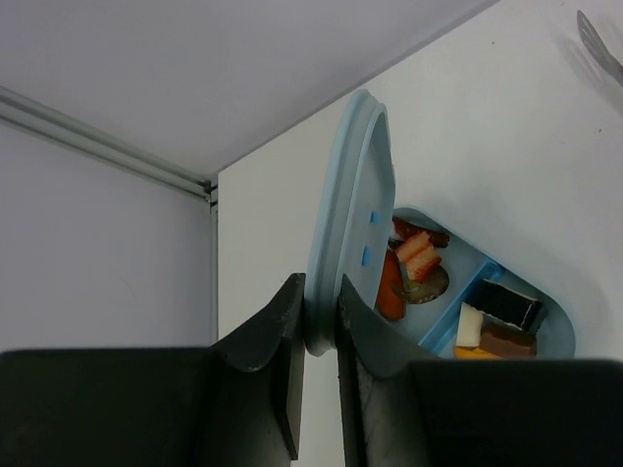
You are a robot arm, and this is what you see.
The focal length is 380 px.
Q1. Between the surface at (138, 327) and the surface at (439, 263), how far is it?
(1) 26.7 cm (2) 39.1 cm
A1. (2) 39.1 cm

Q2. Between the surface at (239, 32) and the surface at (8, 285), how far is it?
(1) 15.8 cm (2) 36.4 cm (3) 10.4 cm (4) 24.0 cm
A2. (2) 36.4 cm

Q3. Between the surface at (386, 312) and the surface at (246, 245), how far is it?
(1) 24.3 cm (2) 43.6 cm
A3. (1) 24.3 cm

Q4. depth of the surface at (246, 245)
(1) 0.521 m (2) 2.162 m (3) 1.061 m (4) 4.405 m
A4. (1) 0.521 m

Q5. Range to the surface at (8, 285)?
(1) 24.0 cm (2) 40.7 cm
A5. (2) 40.7 cm

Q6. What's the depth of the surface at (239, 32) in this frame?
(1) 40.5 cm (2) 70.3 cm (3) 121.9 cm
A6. (1) 40.5 cm

